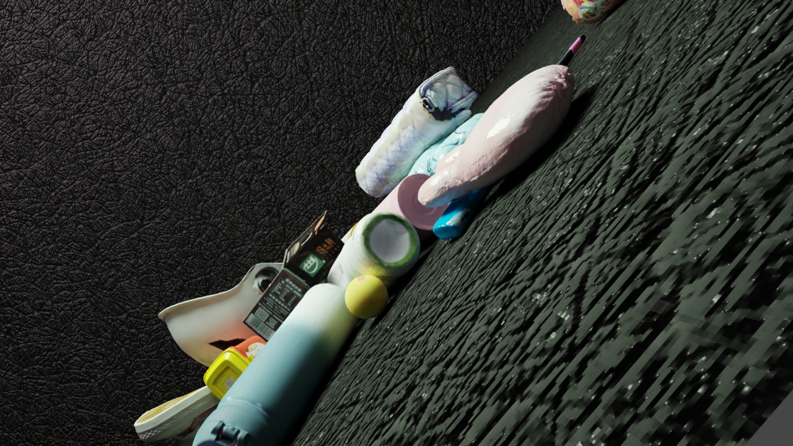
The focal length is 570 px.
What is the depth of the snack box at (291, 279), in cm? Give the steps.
Endpoints: (333, 233), (247, 326)
True size ~ 15.0 cm
Size in the image = sqrt((333 - 247)**2 + (326 - 233)**2) = 127 px
Distance from the camera = focal length * true size / size in the image = 570 * 15.0 / 127 = 67.3 cm
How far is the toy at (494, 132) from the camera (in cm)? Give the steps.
Endpoints: (424, 206), (570, 70)
True size ~ 17.0 cm
Size in the image = sqrt((570 - 424)**2 + (206 - 70)**2) = 200 px
Distance from the camera = focal length * true size / size in the image = 570 * 17.0 / 200 = 48.5 cm
